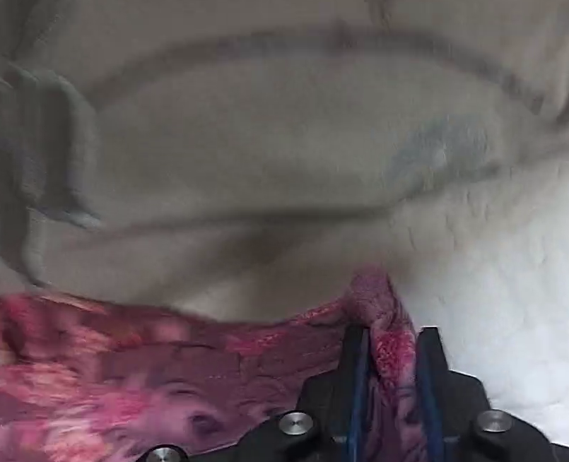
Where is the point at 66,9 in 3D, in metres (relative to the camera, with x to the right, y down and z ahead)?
(-0.065, -0.060, 0.100)

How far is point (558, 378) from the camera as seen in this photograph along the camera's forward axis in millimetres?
113

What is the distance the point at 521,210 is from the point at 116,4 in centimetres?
16.2

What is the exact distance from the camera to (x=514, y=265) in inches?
5.65

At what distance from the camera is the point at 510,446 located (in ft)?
0.202

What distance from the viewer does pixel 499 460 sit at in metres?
0.062

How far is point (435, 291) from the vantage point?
151mm

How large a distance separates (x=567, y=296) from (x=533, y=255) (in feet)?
0.070

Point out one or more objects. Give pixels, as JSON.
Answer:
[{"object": "garment", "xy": [56, 421]}]

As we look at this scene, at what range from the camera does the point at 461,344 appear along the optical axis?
0.443ft

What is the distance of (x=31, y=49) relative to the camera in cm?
10.6

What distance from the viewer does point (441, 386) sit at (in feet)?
0.276

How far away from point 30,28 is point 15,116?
0.028 m

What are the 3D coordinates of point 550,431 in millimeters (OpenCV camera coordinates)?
(77, 63, 105)
